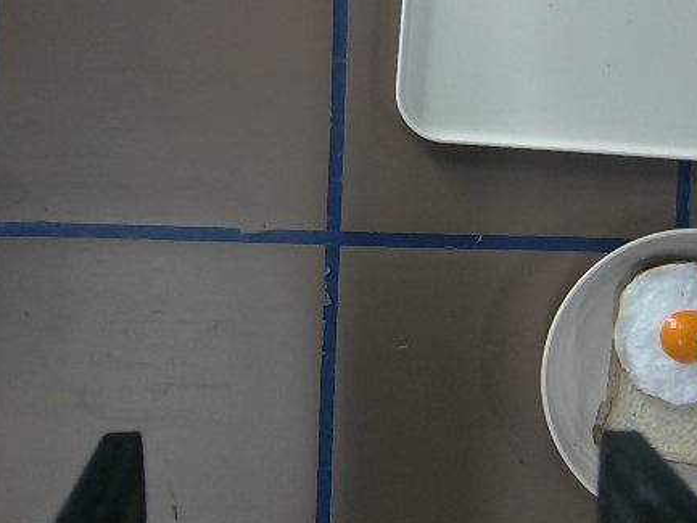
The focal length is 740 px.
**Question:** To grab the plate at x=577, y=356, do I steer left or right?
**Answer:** Right.

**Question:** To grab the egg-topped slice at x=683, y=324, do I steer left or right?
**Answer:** Right.

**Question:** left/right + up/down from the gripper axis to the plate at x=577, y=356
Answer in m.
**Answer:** Right 0.171 m / down 0.097 m.

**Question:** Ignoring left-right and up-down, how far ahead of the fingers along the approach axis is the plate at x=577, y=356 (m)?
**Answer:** Roughly 0.337 m.

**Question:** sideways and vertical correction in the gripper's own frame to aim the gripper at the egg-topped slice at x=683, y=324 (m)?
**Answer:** Right 0.231 m / down 0.068 m.

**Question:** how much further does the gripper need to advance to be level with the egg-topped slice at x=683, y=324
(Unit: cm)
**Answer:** Roughly 31.6 cm.

